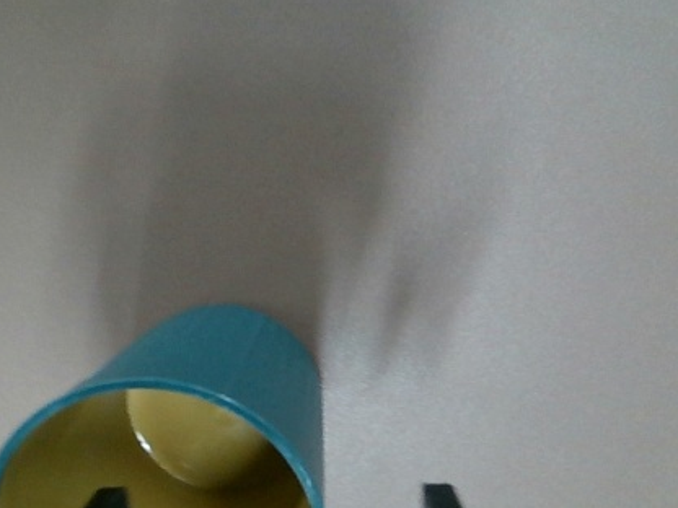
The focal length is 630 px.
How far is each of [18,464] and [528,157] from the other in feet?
0.588

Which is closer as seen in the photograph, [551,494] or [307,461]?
[307,461]

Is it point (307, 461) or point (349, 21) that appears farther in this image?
point (349, 21)

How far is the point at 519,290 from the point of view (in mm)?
224

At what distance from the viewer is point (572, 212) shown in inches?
8.70

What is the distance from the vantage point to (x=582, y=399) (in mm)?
229

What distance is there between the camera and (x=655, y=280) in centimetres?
22.4

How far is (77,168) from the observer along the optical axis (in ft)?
0.714

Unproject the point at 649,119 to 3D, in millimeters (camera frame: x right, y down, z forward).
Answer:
(105, -45, 217)

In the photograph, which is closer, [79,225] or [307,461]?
[307,461]

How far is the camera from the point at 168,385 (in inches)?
5.20

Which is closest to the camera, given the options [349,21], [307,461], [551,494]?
[307,461]

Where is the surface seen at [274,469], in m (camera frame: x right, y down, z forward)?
(-0.023, 0.076, 0.218)

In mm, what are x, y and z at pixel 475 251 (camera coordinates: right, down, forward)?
(47, -1, 222)

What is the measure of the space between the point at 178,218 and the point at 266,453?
0.289ft

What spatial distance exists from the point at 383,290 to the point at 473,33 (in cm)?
9.2

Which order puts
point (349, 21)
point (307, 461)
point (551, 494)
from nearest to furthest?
point (307, 461), point (349, 21), point (551, 494)

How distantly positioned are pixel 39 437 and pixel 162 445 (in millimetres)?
71

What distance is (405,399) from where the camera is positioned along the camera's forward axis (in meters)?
0.229

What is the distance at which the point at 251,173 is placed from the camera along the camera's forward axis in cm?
21.8

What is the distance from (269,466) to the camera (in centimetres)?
21.8

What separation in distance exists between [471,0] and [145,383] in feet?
0.528

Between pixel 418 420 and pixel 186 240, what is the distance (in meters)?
0.106
